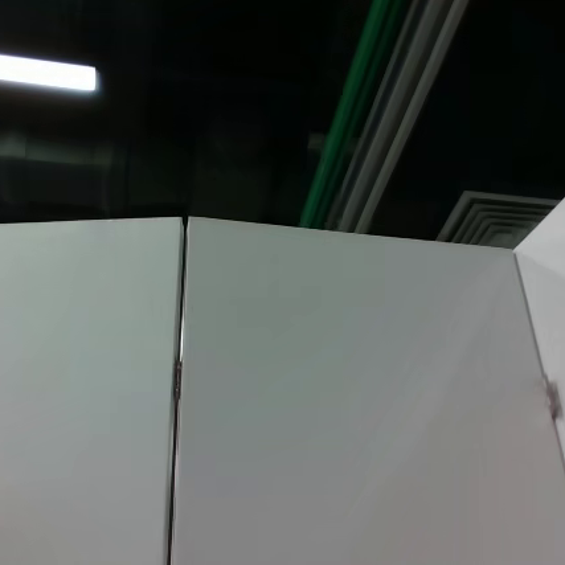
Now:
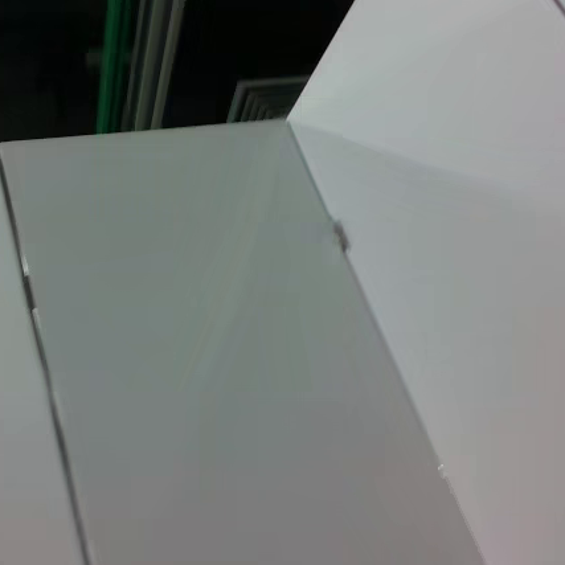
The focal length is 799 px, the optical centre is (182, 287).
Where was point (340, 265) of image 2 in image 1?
[546, 431]
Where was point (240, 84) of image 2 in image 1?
[466, 194]
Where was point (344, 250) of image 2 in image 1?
[554, 418]
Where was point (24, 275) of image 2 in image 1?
[178, 360]
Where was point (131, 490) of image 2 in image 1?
out of view
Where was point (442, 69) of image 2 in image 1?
out of view
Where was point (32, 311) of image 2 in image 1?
[177, 400]
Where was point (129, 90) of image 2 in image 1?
[345, 180]
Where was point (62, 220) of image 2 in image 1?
[233, 310]
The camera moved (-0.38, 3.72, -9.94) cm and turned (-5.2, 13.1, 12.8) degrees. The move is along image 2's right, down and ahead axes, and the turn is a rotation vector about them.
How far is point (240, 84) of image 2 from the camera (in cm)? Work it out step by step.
In image 1: (466, 194)
Lens distortion: small
Without the rotation = (466, 194) rotated by (5.2, -13.1, -12.8) degrees = (243, 87)
Shift in x = 243 - 240 = 3 px, too small to triangulate
Estimated depth: about 354.6 cm
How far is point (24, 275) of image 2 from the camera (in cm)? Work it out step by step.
In image 1: (178, 360)
Lens distortion: small
Without the rotation = (178, 360) rotated by (5.2, -13.1, -12.8) degrees = (2, 308)
Shift in y = 308 - 275 = 33 px
Pixels from centre = 308 - 287 = 21 px
Depth = (focal length * move down - pixels from centre * move ahead) / shift = (799 * 3.72 - 21 * (-9.94)) / 33 = (2972.28 - (-208.74)) / 33 = 3181.02 / 33 = 96.4 cm
